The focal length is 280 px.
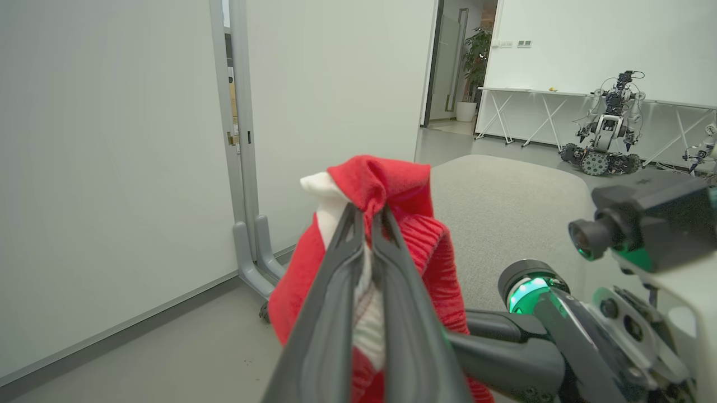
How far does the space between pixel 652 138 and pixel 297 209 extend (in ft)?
12.051

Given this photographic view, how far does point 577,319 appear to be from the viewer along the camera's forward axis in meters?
0.121

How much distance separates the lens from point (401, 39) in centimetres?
113.2

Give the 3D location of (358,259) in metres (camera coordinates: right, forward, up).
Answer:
(0.000, 0.079, -0.019)

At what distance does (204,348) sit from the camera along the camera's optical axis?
2.171 feet

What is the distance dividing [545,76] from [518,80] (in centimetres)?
31.0

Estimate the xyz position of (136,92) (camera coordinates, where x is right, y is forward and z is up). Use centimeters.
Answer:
(-45.2, 54.2, 20.8)

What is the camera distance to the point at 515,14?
129.31 inches

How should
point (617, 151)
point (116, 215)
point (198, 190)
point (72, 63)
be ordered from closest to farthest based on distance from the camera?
1. point (72, 63)
2. point (116, 215)
3. point (198, 190)
4. point (617, 151)

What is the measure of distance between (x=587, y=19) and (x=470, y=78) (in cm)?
193.2

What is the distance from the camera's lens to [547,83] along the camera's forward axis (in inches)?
127.66

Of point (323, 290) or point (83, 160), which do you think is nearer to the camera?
point (323, 290)

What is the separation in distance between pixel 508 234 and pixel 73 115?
0.869 m

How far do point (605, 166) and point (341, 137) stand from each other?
8.790ft

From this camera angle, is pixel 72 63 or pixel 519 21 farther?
pixel 519 21

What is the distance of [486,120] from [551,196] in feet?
11.614

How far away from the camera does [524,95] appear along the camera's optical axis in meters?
3.514

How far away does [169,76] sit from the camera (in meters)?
0.579

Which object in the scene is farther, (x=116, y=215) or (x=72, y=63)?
(x=116, y=215)

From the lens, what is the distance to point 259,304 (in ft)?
2.652

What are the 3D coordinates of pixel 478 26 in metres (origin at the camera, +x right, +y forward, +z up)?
(2.030, 4.529, 2.816)

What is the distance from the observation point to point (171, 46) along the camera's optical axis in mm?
566

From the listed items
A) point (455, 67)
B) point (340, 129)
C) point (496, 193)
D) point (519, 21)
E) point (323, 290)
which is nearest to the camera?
point (323, 290)
